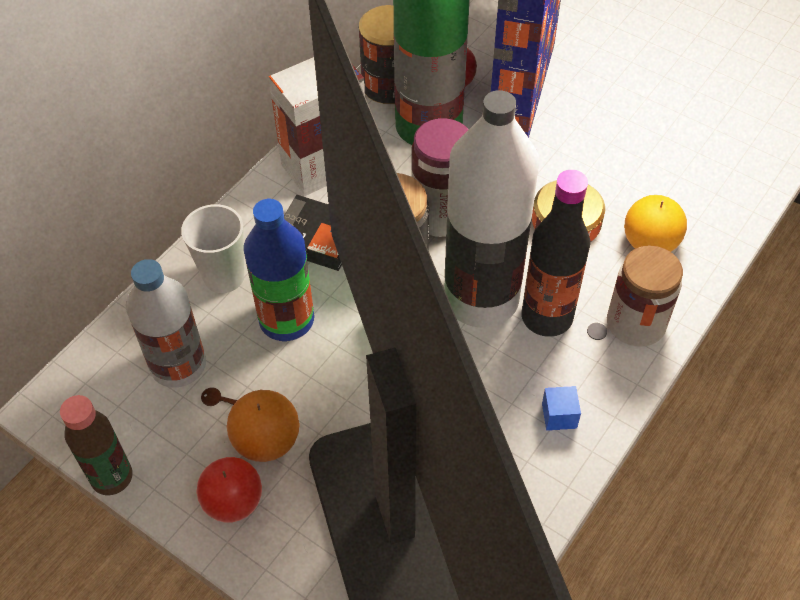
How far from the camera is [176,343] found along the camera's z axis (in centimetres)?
110.6

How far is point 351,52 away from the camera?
7.008 feet

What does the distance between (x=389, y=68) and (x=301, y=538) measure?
0.612 m

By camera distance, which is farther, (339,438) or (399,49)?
(399,49)

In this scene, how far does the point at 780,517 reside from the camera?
5.940 feet

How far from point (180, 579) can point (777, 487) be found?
1.025 metres

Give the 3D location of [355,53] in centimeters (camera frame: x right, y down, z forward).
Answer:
(-9.0, -49.7, 215.1)

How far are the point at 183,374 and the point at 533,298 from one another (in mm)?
388

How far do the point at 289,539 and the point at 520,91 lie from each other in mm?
598

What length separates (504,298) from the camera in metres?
1.174

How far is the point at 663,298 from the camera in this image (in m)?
1.123

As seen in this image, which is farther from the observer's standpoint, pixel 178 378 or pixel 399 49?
pixel 399 49

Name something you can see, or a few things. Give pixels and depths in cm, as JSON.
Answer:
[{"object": "bottle", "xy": [489, 215], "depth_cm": 104.9}, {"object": "key", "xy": [214, 397], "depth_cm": 116.1}]

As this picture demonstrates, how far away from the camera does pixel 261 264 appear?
1093mm

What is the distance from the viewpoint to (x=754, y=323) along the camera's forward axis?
6.677 ft

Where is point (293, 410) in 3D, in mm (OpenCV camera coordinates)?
(-109, 114, 1097)

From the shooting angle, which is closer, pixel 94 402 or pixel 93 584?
pixel 94 402

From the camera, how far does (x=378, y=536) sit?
106.1 centimetres
